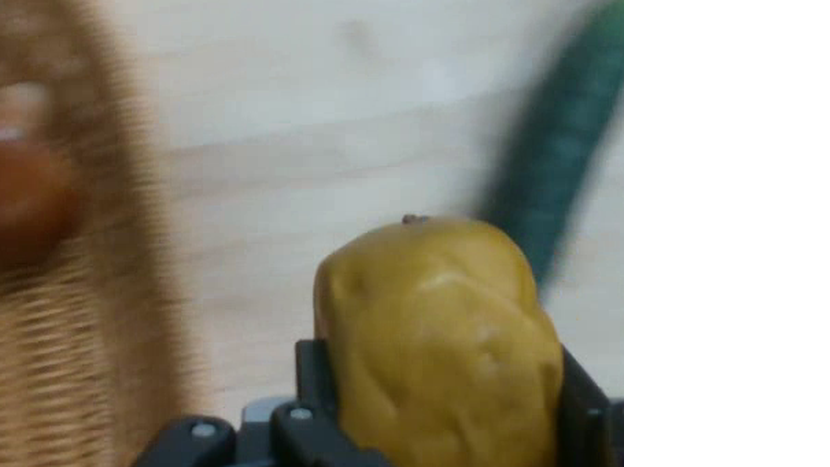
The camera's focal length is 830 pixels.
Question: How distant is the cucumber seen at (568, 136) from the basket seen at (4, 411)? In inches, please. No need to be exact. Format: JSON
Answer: {"result_in": 10}

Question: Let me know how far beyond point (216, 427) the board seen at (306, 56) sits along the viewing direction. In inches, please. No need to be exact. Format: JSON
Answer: {"result_in": 10}

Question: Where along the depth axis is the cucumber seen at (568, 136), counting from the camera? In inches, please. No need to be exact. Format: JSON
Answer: {"result_in": 14}

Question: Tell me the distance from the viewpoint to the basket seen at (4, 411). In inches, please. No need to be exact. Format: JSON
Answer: {"result_in": 13}

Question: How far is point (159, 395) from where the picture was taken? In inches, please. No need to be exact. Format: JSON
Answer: {"result_in": 13}

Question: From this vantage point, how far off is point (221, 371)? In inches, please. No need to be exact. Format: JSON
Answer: {"result_in": 14}

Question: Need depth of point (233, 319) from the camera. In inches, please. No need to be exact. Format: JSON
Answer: {"result_in": 14}

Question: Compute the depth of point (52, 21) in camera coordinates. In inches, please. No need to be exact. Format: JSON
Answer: {"result_in": 13}

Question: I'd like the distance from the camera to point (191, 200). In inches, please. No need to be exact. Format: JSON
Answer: {"result_in": 15}

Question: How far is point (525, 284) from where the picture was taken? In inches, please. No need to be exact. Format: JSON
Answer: {"result_in": 6}

